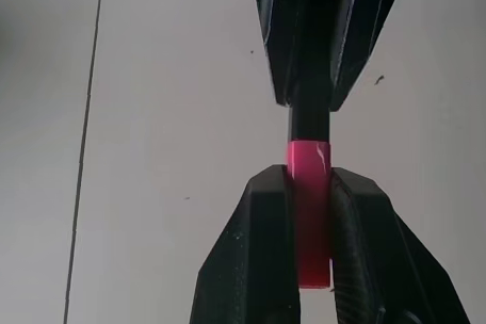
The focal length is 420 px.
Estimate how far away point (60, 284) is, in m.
0.208
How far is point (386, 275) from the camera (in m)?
0.063
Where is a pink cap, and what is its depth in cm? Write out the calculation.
Pixel: (310, 209)
Edge pixels: (309, 140), (309, 288)
Size in the image = 288 − 140 = 148 px
True size ≈ 3.3 cm
Distance from the camera = focal length × true size ÷ size in the image = 420 × 3.3 ÷ 148 = 9.4 cm
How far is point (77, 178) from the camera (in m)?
0.228
